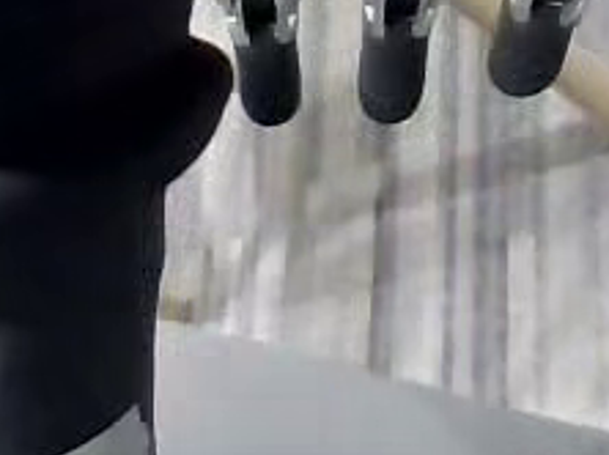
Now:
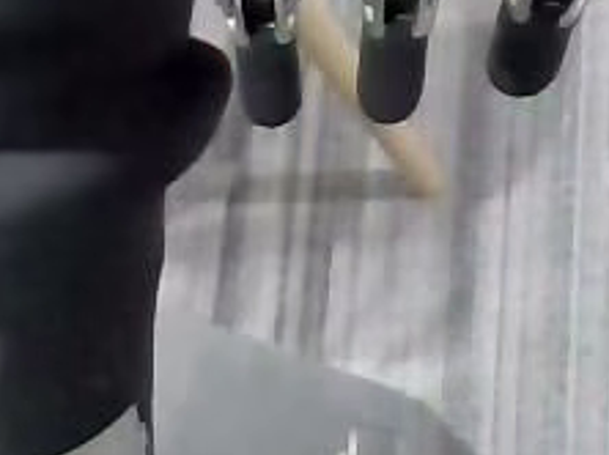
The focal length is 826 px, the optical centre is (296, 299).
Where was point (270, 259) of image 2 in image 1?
[430, 274]
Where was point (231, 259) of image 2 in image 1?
[384, 282]
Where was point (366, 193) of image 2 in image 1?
[546, 161]
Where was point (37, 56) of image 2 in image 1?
on the gripper
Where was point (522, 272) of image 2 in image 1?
out of view
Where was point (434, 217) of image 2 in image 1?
out of view
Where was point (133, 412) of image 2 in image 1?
on the gripper
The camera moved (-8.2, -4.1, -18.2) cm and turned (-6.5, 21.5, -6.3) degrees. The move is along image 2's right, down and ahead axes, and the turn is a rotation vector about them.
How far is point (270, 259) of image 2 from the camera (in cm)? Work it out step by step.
Match in image 1: (430, 274)
Lens distortion: small
With the camera's turn undone = (430, 274) rotated by (6.5, -21.5, 6.3) degrees = (124, 176)
Parallax in x = 124 − 270 = -146 px
Pixels from centre = 124 − 296 = -172 px
Depth = (focal length × move right − pixels from centre × move ahead) / parallax = (826 × (-8.2) − (-172) × (-18.2)) / (-146) = (-6773.2 − 3130.4) / (-146) = -9903.6 / (-146) = 67.8 cm
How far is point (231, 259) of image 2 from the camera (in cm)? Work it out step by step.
Match in image 1: (384, 282)
Lens distortion: small
With the camera's turn undone = (384, 282) rotated by (6.5, -21.5, 6.3) degrees = (75, 177)
Parallax in x = 75 − 231 = -156 px
Pixels from centre = 75 − 296 = -221 px
Depth = (focal length × move right − pixels from centre × move ahead) / parallax = (826 × (-8.2) − (-221) × (-18.2)) / (-156) = (-6773.2 − 4022.2) / (-156) = -10795.4 / (-156) = 69.2 cm
